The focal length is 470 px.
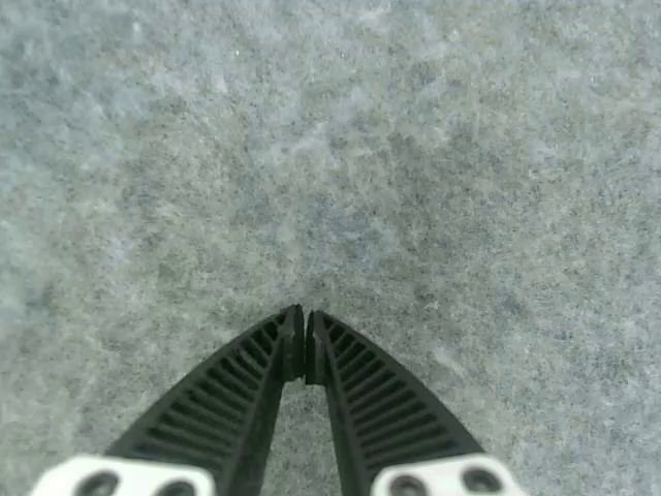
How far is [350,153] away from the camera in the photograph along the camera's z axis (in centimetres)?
15.9

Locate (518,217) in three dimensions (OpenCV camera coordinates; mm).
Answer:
(71, -9, 174)

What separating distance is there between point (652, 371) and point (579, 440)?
4.3cm

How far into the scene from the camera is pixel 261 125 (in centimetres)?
15.2

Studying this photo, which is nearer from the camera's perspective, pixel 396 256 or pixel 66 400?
pixel 66 400

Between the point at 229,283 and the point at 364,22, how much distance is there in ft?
0.339

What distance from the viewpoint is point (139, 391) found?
13.3 cm

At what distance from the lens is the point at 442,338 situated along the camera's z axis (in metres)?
0.159

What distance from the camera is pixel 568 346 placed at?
172mm

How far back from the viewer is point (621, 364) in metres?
0.177

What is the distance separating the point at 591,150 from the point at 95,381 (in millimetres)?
193

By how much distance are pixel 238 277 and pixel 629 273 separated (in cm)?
15.1

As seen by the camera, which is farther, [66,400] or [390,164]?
[390,164]

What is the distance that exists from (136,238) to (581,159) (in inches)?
6.52

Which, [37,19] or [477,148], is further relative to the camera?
[477,148]

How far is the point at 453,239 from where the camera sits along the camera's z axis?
0.542ft

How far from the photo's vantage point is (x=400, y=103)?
0.548 feet

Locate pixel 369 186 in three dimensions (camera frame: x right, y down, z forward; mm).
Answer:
(15, -19, 160)

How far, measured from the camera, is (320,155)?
15.6 cm

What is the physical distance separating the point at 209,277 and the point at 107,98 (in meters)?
0.061

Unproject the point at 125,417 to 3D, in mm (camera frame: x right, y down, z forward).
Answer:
(-56, 49, 131)
